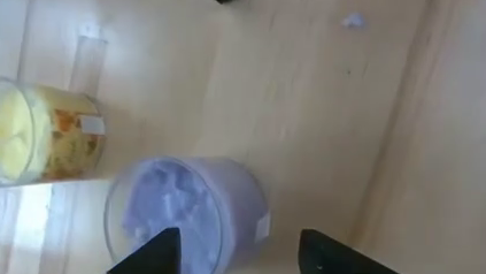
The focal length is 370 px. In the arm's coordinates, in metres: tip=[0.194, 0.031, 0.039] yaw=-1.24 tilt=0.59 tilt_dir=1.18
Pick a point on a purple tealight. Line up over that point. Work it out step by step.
Purple tealight: at (180, 218)
Going straight down, the gripper lands at: (285, 229)
Offset right in the image ≈ -0.028 m
Offset up in the image ≈ 0.007 m
Image right, in the arm's axes = (cos(yaw), sin(yaw)) = (cos(-1.24), sin(-1.24)) = (0.325, -0.946)
Image up, in the arm's axes = (-sin(yaw), cos(yaw)) = (0.946, 0.325)
Move = offset right · image right + offset up · image up = -0.028 · (0.325, -0.946) + 0.007 · (0.946, 0.325) = (-0.002, 0.029) m
Goal = tip + move = (0.194, 0.031) + (-0.002, 0.029) = (0.192, 0.060) m
Length of the move = √((-0.002)² + 0.029²) = 0.029 m
Lined up already (within 0.02 m)? 0.029 ≥ 0.02, so no
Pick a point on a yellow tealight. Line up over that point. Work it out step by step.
Yellow tealight: at (39, 130)
Going straight down, the gripper lands at: (285, 229)
Offset right in the image ≈ -0.100 m
Offset up in the image ≈ 0.043 m
Image right, in the arm's axes = (cos(yaw), sin(yaw)) = (cos(-1.24), sin(-1.24)) = (0.325, -0.946)
Image up, in the arm's axes = (-sin(yaw), cos(yaw)) = (0.946, 0.325)
Move = offset right · image right + offset up · image up = -0.100 · (0.325, -0.946) + 0.043 · (0.946, 0.325) = (0.008, 0.109) m
Goal = tip + move = (0.194, 0.031) + (0.008, 0.109) = (0.202, 0.140) m
Length of the move = √(0.008² + 0.109²) = 0.109 m
Lined up already (within 0.02 m)? 0.109 ≥ 0.02, so no
